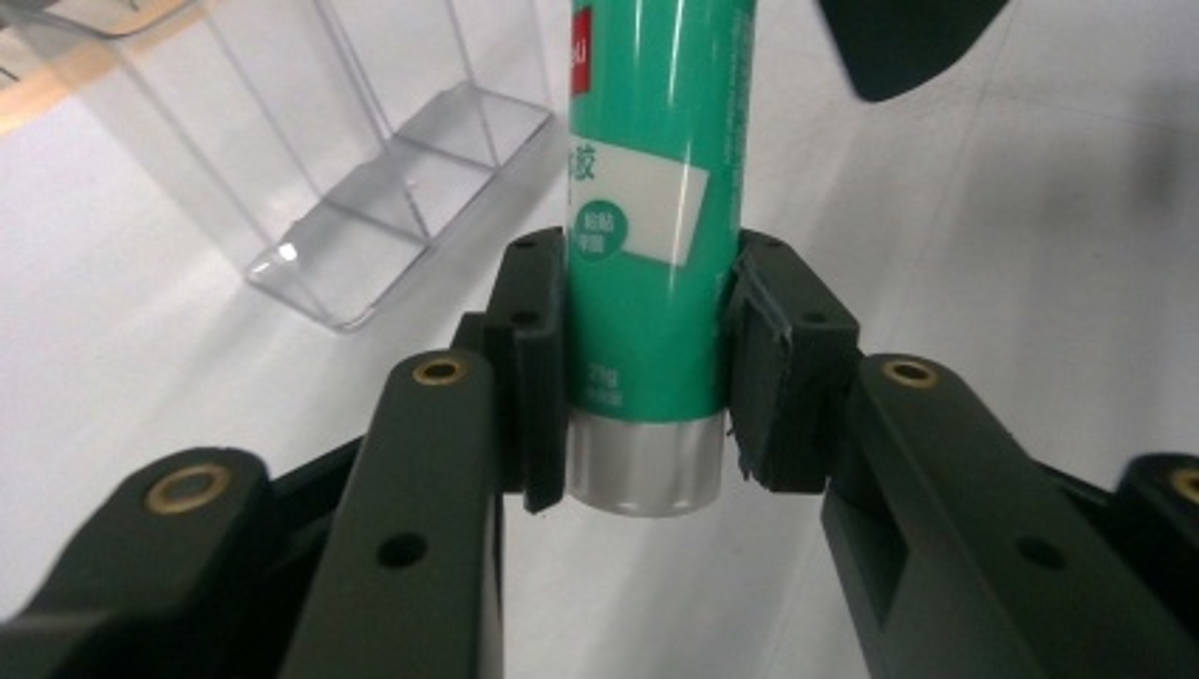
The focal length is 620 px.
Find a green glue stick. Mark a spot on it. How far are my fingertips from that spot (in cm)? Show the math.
Where the fingertips would meet: at (626, 313), depth ≈ 10.8 cm
Green glue stick: at (660, 49), depth ≈ 7.2 cm
Forward = object depth - fingertip depth = 7.2 - 10.8 = -3.6 cm
Right of the fingertips ≈ 0.2 cm
Down from the fingertips ≈ -3.0 cm
Distance = √(forward² + right² + down²) = √((-3.6)² + 0.2² + (-3.0)²) = 4.7 cm
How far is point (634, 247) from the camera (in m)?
0.075
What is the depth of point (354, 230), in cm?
22.3
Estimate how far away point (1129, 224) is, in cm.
19.2
